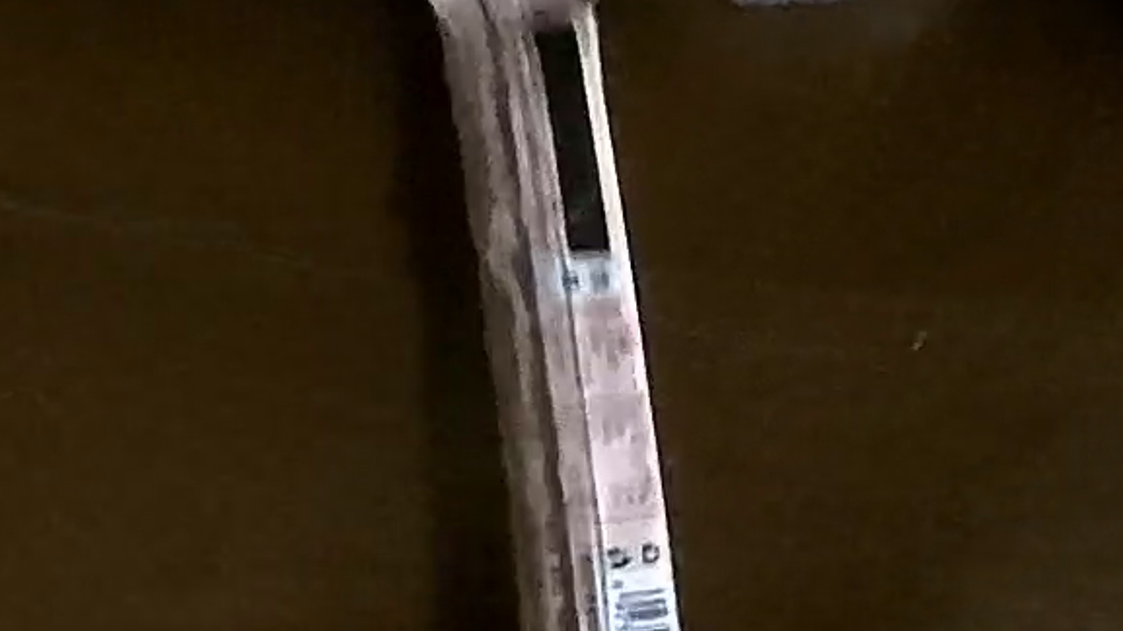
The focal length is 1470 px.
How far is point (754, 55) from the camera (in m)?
0.249
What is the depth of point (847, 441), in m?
0.240
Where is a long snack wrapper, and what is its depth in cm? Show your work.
Position in the image: (594, 563)
Edge pixels: (497, 382), (643, 362)
Apparent span = sqrt((643 - 497)**2 + (382 - 362)**2) = 147 px
Physical span ~ 2.4 cm
Distance = focal length * physical span / apparent span = 1470 * 2.4 / 147 = 24.0 cm
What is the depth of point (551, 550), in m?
0.234
